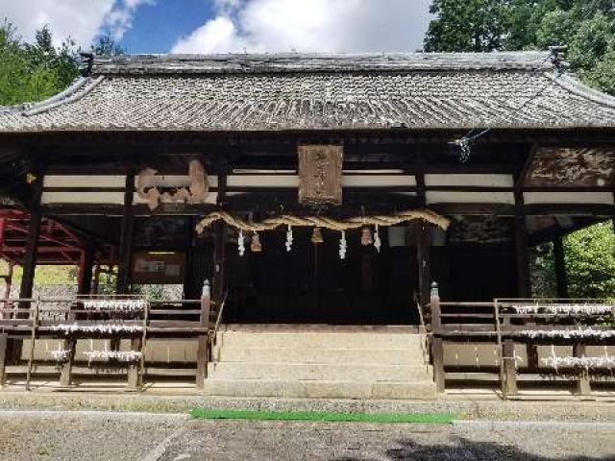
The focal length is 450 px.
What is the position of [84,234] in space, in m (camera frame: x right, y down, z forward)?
(-7.23, 0.14, 14.73)

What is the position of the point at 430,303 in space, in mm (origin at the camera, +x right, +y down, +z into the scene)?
(2593, 1535, 9625)

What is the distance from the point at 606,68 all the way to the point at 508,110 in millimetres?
22649

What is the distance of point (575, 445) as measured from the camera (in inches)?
234

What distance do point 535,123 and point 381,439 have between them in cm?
695

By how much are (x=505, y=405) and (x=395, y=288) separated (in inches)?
235

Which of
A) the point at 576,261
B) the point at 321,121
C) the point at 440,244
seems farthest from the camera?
the point at 576,261

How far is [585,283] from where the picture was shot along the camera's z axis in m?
18.1

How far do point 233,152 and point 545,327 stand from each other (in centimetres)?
751

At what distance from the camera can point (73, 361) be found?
9.09 meters

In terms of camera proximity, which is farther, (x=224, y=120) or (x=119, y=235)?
(x=119, y=235)

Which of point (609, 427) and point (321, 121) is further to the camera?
point (321, 121)

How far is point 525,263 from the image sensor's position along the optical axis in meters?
10.3

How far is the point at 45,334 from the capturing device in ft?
29.5

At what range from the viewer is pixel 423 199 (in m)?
10.5

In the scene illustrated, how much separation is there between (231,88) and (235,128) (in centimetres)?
596

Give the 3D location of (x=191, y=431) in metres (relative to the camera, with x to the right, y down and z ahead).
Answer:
(-1.64, 2.85, 6.45)

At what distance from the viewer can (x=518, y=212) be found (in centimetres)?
1054

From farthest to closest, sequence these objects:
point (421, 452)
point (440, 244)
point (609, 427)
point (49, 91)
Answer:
point (49, 91), point (440, 244), point (609, 427), point (421, 452)

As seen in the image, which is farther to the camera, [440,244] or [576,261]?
[576,261]

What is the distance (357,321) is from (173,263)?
6.54 meters

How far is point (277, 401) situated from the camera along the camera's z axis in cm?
798

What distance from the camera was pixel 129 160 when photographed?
10.9 metres
